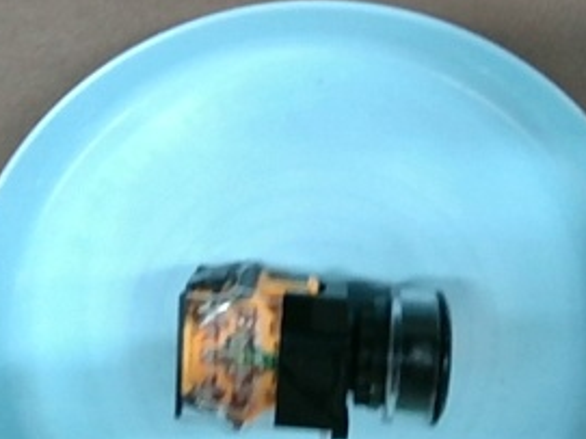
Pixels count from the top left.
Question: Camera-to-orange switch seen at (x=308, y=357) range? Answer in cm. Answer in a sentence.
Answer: From the lens, the orange switch seen at (x=308, y=357) is about 20.3 centimeters away.

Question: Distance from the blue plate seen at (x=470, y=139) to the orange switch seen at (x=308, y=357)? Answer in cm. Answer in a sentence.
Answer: The actual distance between the orange switch seen at (x=308, y=357) and the blue plate seen at (x=470, y=139) is close to 7.0 centimeters.

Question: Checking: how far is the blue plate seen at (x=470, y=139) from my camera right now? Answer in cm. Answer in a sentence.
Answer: The camera sees the blue plate seen at (x=470, y=139) at a depth of 21.6 centimeters.

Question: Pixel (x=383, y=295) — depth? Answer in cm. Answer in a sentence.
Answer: Judging by eye, pixel (x=383, y=295) is 21.9 centimeters from the camera.

